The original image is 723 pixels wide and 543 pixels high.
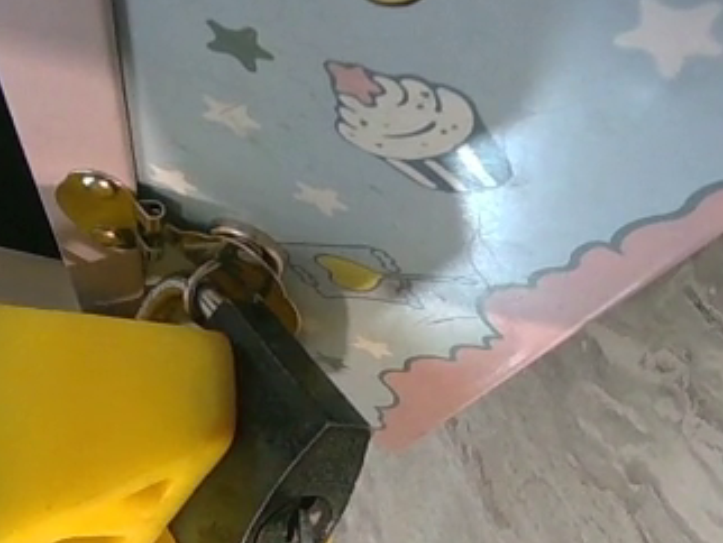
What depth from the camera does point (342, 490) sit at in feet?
0.350

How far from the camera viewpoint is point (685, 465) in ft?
0.584

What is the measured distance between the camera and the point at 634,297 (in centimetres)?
20.0

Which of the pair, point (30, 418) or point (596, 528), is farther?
point (596, 528)

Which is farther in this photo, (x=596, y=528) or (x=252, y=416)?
(x=596, y=528)

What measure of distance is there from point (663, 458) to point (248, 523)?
0.114m

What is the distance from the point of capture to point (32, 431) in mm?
102

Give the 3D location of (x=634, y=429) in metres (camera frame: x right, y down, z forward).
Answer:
(0.061, 0.036, 0.198)

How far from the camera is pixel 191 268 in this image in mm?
119

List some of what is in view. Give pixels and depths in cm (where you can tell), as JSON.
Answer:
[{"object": "padlock", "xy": [297, 429], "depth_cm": 10.0}, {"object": "pastel cartoon tin", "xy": [499, 37]}]

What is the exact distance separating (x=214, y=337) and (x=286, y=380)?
0.013 m

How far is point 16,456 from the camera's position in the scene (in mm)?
101

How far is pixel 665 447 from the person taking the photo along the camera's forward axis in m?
0.186

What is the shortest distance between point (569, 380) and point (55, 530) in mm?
157

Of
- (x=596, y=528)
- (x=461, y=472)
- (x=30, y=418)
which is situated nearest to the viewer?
(x=30, y=418)

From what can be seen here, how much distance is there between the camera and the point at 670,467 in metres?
0.183

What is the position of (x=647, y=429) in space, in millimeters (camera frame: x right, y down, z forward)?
(63, 35, 193)
